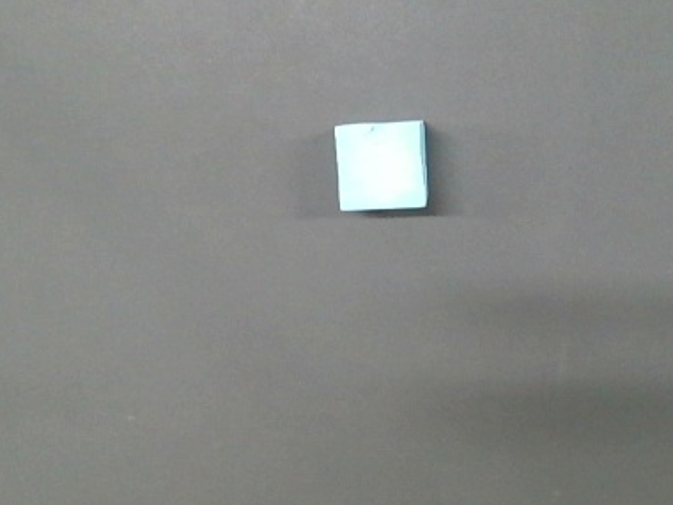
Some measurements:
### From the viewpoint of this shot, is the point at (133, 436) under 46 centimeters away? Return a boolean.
False

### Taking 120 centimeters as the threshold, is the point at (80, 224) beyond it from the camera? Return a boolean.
False

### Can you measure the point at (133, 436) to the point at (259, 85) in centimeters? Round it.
33 centimeters.

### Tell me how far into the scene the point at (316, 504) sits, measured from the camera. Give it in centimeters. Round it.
61 centimeters.

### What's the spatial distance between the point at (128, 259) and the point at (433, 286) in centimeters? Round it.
26 centimeters.

